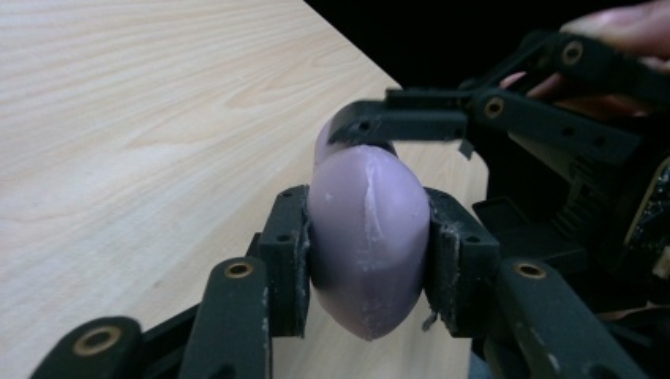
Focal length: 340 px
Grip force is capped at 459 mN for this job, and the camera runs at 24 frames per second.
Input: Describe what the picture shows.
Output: A black three-fingered gripper holds a rounded purple object over a pale wooden surface, with part of a person's hand at the upper right.
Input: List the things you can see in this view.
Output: A smooth purple object, black gripper fingers, a light wood-grain surface and part of a person's hand are in view.
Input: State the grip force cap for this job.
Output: The grip force cap is 459 mN.
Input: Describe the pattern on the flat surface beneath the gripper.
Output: It has a pale wood-grain pattern with fine streaks.
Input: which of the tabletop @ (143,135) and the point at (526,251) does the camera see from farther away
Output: the tabletop @ (143,135)
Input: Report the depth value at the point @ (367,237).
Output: approximately 3.0 inches
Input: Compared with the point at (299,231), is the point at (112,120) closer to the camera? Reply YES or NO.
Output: NO
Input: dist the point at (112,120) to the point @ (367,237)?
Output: approximately 7.7 inches
